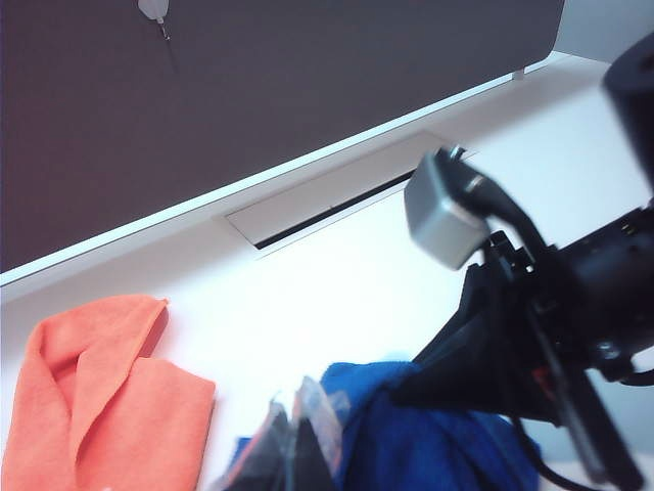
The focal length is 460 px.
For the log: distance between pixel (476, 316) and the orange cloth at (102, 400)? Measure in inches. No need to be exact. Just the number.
12
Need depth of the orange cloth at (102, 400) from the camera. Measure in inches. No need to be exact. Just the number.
15
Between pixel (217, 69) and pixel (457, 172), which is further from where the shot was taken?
pixel (217, 69)
